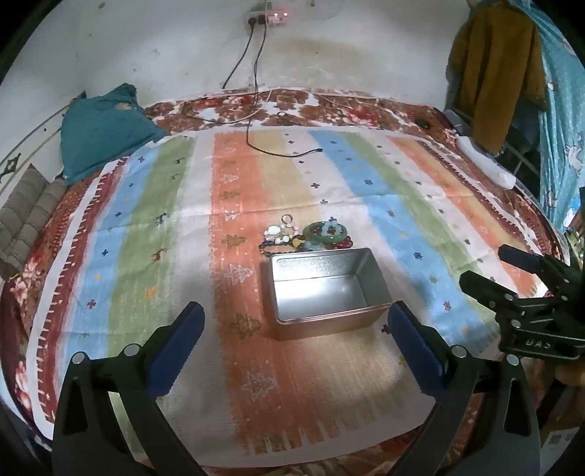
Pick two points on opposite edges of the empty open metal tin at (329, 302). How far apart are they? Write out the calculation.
Actual size ≈ 10.7 cm
Opposite edges: (326, 251), (331, 333)
Size in the image = √((331 - 326)² + (333 - 251)²) = 82 px
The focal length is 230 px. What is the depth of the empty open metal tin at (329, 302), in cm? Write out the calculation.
Depth = focal length · actual size / size in the image = 230 · 10.7 / 82 = 30.0 cm
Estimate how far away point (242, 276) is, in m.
0.322
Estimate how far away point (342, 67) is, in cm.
83.8
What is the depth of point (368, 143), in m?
0.716
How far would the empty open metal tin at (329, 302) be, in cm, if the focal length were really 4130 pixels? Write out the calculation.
Depth = focal length · actual size / size in the image = 4130 · 10.7 / 82 = 538.9 cm
